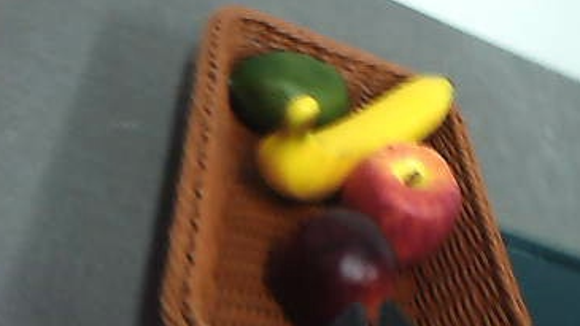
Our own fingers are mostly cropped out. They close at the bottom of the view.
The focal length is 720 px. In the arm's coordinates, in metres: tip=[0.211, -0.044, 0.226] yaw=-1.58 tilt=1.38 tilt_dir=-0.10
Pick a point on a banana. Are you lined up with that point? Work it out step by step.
Banana: pixel (305, 164)
Going straight down, the gripper lands: below the picture
Offset right in the picture ≈ 0.022 m
Offset up in the picture ≈ 0.242 m
Picture right, in the arm's axes = (cos(yaw), sin(yaw)) = (cos(-1.58), sin(-1.58)) = (-0.009, -1.000)
Picture up, in the arm's axes = (-sin(yaw), cos(yaw)) = (1.000, -0.009)
Move = offset right × picture right + offset up × picture up = 0.022 × (-0.009, -1.000) + 0.242 × (1.000, -0.009) = (0.242, -0.024) m
Target = tip + move = (0.211, -0.044) + (0.242, -0.024) = (0.453, -0.068) m
Length of the move = √(0.242² + (-0.024)²) = 0.243 m
Lined up (within 0.02 m)? 0.243 ≥ 0.02, so no
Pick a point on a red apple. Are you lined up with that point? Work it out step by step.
Red apple: pixel (404, 185)
Going straight down, the gripper lands: below the picture
Offset right in the picture ≈ 0.079 m
Offset up in the picture ≈ 0.246 m
Picture right, in the arm's axes = (cos(yaw), sin(yaw)) = (cos(-1.58), sin(-1.58)) = (-0.009, -1.000)
Picture up, in the arm's axes = (-sin(yaw), cos(yaw)) = (1.000, -0.009)
Move = offset right × picture right + offset up × picture up = 0.079 × (-0.009, -1.000) + 0.246 × (1.000, -0.009) = (0.245, -0.081) m
Target = tip + move = (0.211, -0.044) + (0.245, -0.081) = (0.456, -0.125) m
Length of the move = √(0.245² + (-0.081)²) = 0.258 m
Lined up (within 0.02 m)? 0.258 ≥ 0.02, so no
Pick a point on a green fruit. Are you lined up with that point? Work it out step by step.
Green fruit: pixel (270, 78)
Going straight down, the gripper lands: below the picture
Offset right in the picture ≈ -0.009 m
Offset up in the picture ≈ 0.322 m
Picture right, in the arm's axes = (cos(yaw), sin(yaw)) = (cos(-1.58), sin(-1.58)) = (-0.009, -1.000)
Picture up, in the arm's axes = (-sin(yaw), cos(yaw)) = (1.000, -0.009)
Move = offset right × picture right + offset up × picture up = -0.009 × (-0.009, -1.000) + 0.322 × (1.000, -0.009) = (0.322, 0.006) m
Target = tip + move = (0.211, -0.044) + (0.322, 0.006) = (0.533, -0.038) m
Length of the move = √(0.322² + 0.006²) = 0.322 m
Lined up (within 0.02 m)? 0.322 ≥ 0.02, so no
